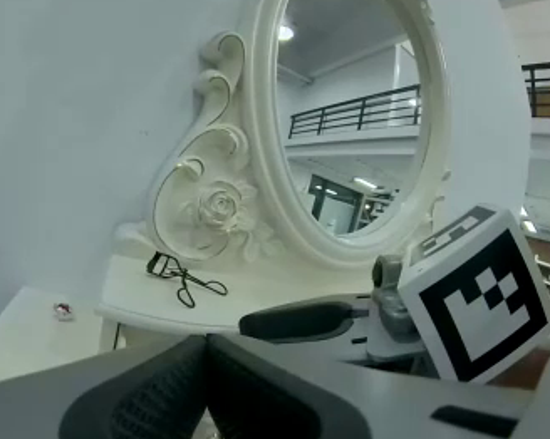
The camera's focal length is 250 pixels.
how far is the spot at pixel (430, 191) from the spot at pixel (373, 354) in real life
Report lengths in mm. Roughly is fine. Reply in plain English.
Roughly 578 mm.

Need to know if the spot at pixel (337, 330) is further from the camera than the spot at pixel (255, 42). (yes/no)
No.

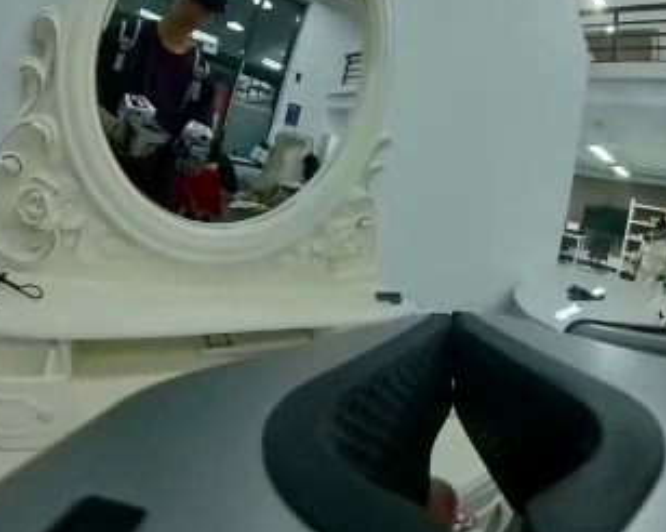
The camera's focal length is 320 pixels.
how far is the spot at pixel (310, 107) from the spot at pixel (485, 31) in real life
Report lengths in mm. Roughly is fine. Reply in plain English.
Roughly 593 mm.

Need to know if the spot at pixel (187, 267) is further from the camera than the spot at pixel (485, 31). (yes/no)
No.

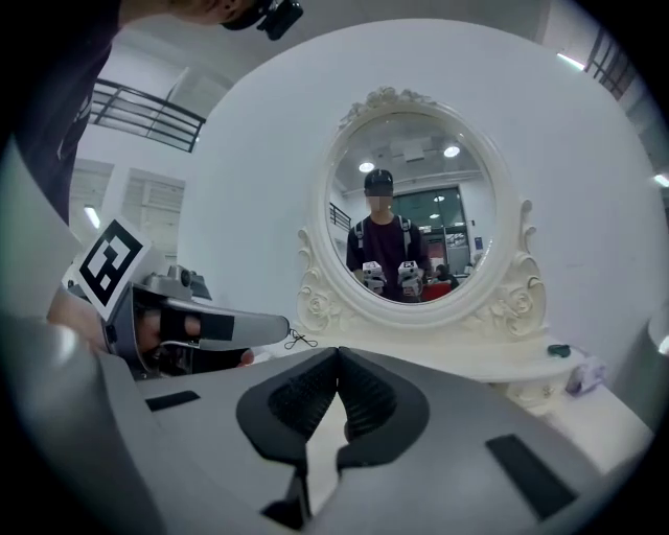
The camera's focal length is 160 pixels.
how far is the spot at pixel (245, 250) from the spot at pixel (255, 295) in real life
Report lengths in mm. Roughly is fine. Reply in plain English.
Roughly 214 mm.

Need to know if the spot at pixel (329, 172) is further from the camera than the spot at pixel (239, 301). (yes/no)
No.

